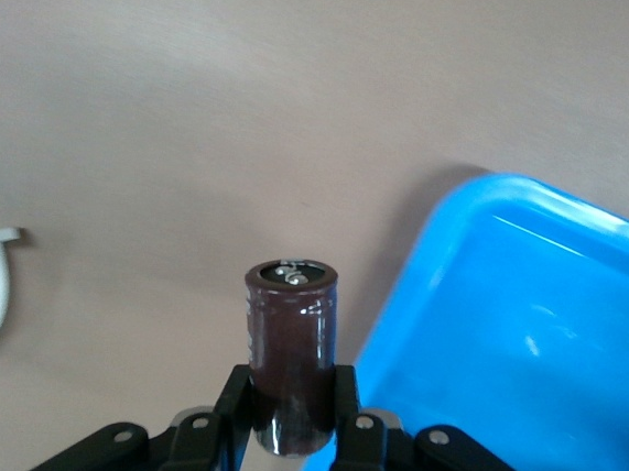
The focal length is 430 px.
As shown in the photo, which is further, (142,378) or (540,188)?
(142,378)

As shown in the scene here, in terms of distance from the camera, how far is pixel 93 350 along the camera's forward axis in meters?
0.293

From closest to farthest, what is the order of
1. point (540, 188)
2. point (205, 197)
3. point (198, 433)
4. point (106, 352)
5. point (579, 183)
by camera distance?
point (198, 433)
point (540, 188)
point (579, 183)
point (205, 197)
point (106, 352)

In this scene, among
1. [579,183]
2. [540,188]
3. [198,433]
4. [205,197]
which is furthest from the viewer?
[205,197]

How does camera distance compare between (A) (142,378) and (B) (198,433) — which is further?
(A) (142,378)

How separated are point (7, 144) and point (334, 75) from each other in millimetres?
209

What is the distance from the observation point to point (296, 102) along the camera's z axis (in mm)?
236

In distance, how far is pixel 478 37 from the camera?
8.46 inches

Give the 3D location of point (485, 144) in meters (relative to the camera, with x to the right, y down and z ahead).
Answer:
(0.090, -0.048, 0.225)

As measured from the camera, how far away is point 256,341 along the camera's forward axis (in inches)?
5.26

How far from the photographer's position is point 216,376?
282 millimetres

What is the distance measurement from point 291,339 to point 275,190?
0.440 feet

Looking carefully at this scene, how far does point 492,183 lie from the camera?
0.199 m

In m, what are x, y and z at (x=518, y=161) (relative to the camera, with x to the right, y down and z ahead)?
(0.108, -0.039, 0.224)

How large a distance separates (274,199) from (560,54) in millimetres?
166

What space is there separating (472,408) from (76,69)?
310 millimetres

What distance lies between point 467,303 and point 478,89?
0.381ft

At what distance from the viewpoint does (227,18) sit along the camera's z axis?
23.2 centimetres

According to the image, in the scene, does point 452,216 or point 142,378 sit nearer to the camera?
point 452,216

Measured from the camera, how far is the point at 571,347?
0.781 ft

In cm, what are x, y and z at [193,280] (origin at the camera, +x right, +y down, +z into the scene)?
(-7.6, 2.8, 26.9)

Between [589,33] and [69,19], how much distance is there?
27.8cm

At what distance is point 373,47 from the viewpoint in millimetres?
224
